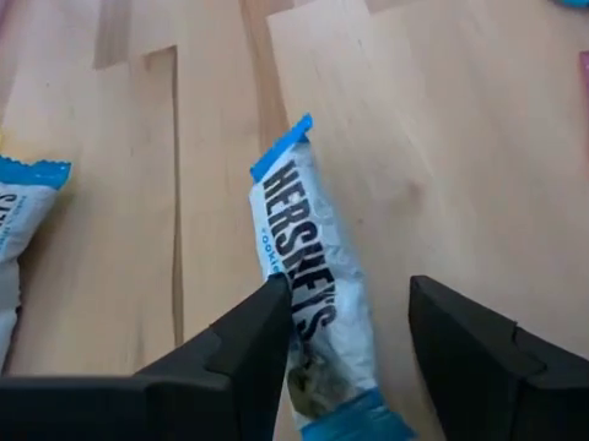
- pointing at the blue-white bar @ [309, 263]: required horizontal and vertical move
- Left: 1.1 cm, then up: 1.5 cm
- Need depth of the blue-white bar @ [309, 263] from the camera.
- 9.4 cm
